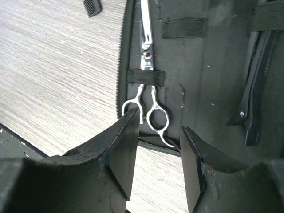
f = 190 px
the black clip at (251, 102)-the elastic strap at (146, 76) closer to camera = The black clip.
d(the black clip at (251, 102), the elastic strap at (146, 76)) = 10 centimeters.
